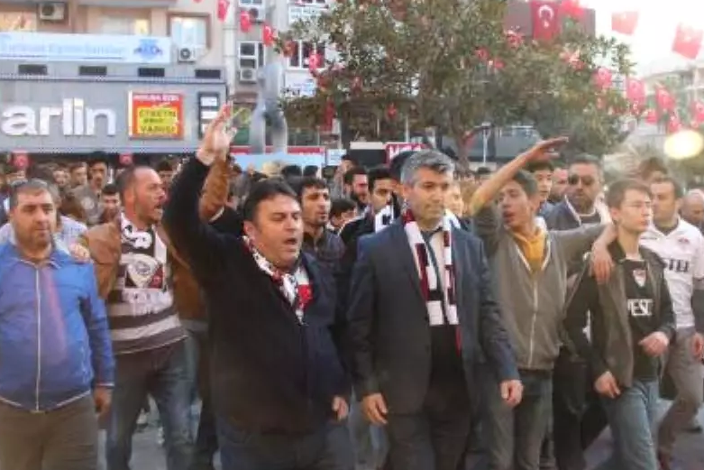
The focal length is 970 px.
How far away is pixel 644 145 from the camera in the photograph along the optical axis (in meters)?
8.56

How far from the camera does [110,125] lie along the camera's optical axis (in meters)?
31.7

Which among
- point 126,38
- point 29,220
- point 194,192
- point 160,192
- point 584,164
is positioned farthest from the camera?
point 126,38

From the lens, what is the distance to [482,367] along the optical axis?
15.7ft

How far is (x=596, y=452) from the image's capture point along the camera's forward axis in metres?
6.97

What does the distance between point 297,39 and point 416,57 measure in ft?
9.39

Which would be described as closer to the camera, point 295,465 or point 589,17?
point 295,465

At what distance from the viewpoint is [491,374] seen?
16.1 ft

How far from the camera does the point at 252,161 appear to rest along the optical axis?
26.9 meters

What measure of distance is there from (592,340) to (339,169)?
364 inches

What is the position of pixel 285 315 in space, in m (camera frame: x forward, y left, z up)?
(3.77, 0.25, -0.31)

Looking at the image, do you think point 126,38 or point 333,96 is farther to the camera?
point 126,38

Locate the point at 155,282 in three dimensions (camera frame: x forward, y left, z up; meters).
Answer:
(5.54, 1.10, -0.27)

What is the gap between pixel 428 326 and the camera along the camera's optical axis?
4401mm

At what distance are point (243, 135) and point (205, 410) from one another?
33.7 m

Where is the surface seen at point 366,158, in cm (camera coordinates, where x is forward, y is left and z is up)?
(2349, -35, 185)

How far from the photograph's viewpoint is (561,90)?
16288mm

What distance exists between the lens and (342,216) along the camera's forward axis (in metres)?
7.94

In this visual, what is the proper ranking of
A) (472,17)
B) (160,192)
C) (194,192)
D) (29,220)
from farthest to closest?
1. (472,17)
2. (160,192)
3. (29,220)
4. (194,192)

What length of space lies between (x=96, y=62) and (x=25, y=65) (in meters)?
2.25

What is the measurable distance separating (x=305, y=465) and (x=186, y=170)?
1.20 meters

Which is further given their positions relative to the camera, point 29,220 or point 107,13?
point 107,13

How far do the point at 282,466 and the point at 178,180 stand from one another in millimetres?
1141
